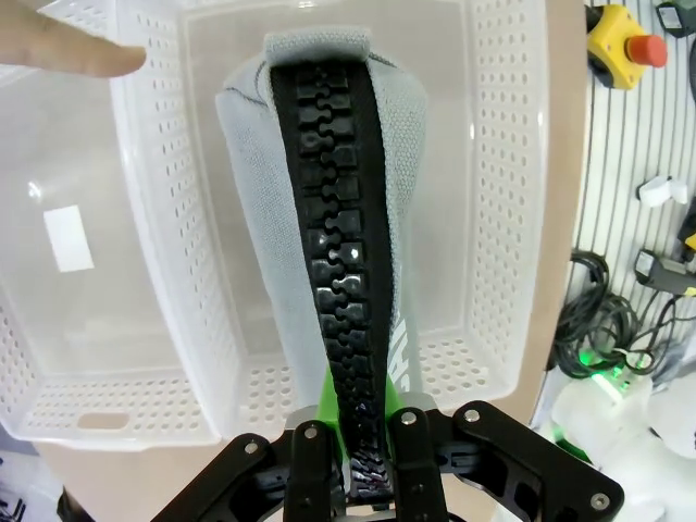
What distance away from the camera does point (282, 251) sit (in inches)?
5.90

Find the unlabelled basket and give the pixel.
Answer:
[495,228]

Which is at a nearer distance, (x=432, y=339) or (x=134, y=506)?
(x=432, y=339)

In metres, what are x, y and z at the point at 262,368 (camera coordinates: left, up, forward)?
(0.068, -0.079, 0.299)

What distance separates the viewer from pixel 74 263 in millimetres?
251

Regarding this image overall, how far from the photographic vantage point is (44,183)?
22.2 cm

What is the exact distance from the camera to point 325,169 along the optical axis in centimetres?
8.8

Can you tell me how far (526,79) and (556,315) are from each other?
236 millimetres

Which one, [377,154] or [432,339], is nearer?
[377,154]

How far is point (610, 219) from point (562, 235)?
238mm

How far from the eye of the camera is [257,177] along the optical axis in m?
0.14

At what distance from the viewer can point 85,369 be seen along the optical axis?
290mm

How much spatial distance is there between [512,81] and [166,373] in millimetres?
330

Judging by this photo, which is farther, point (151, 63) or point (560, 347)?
point (560, 347)

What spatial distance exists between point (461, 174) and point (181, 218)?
18.8cm

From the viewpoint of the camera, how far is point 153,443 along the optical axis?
0.791 ft

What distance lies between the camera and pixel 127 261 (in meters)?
0.26

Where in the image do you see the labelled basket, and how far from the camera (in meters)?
(65, 360), 0.284 meters

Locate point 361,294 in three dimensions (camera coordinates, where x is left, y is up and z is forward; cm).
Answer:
(-0.3, -0.7, 9.5)

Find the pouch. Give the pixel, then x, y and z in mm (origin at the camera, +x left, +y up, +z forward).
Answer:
(256, 208), at (36, 23, 148)
